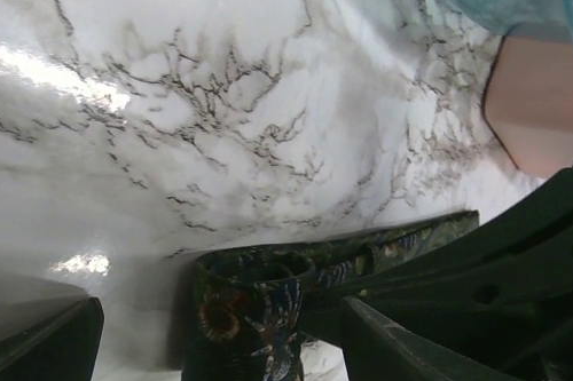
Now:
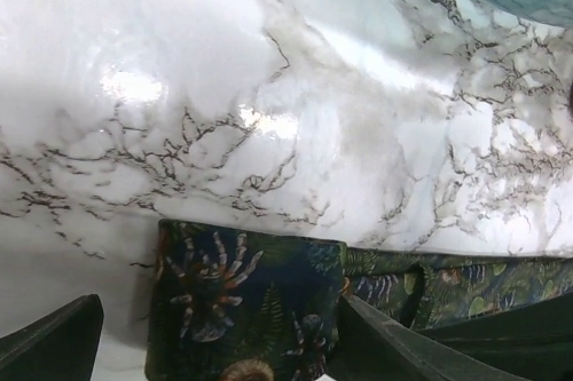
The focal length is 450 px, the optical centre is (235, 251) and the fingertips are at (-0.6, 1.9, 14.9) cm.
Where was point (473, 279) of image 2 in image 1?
[408, 248]
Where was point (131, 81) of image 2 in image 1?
[192, 10]
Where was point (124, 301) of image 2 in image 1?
[156, 236]
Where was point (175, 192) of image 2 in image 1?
[213, 129]
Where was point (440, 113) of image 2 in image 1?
[404, 94]
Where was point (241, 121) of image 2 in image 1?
[270, 70]
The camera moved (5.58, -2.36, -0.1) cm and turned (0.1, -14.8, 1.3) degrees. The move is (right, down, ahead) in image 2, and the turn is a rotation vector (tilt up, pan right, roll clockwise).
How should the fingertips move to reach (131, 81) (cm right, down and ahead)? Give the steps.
Match in image 1: (192, 10)
Lens distortion: small
Without the rotation = (192, 10) rotated by (-0.1, 14.8, -1.3) degrees = (303, 9)
Shift in x = 303 - 131 = 172 px
Pixels from centre = 303 - 235 = 68 px
Depth = (focal length × move right - pixels from centre × move ahead) / shift = (450 × 5.58 - 68 × (-0.1)) / 172 = (2511 - (-6.8)) / 172 = 2517.8 / 172 = 14.6 cm
Right of the camera = (x - centre x) × depth / focal length = (131 - 235) × 14.6 / 450 = -3.4 cm
Down from the camera = (y - centre y) × depth / focal length = (81 - 251) × 14.6 / 450 = -5.5 cm
From the fingertips = (right, down, depth) - fingertips = (-3.4, -5.5, 14.6) - (-0.6, 1.9, 14.9) = (-2.8, -7.4, -0.3) cm
If I closed now, would that point be between the fingertips? no
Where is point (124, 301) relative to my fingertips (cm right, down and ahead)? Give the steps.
Match in image 1: (156, 236)
Lens distortion: small
Without the rotation = (156, 236) rotated by (-0.1, 14.8, -1.3) degrees = (273, 237)
Shift in x = 273 - 124 = 149 px
Pixels from centre = 273 - 235 = 38 px
Depth = (focal length × move right - pixels from centre × move ahead) / shift = (450 × 5.58 - 38 × (-0.1)) / 149 = (2511 - (-3.8)) / 149 = 2514.8 / 149 = 16.9 cm
Right of the camera = (x - centre x) × depth / focal length = (124 - 235) × 16.9 / 450 = -4.2 cm
Down from the camera = (y - centre y) × depth / focal length = (301 - 251) × 16.9 / 450 = 1.9 cm
From the fingertips = (right, down, depth) - fingertips = (-4.2, 1.9, 16.9) - (-0.6, 1.9, 14.9) = (-3.6, 0.0, 2.0) cm
If I closed now, would that point be between the fingertips? maybe
